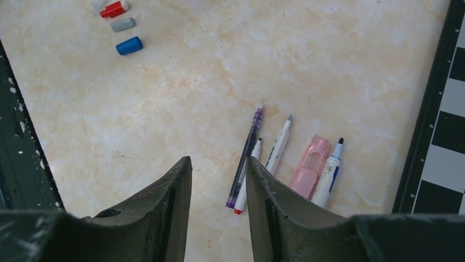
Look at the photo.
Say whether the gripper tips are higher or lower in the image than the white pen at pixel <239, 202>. higher
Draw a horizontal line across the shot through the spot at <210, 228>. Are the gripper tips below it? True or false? false
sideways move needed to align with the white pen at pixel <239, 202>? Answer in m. right by 0.018
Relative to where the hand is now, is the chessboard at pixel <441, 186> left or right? right
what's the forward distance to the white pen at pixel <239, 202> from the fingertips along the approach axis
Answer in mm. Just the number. 39
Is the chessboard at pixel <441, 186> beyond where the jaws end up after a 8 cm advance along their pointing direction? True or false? false
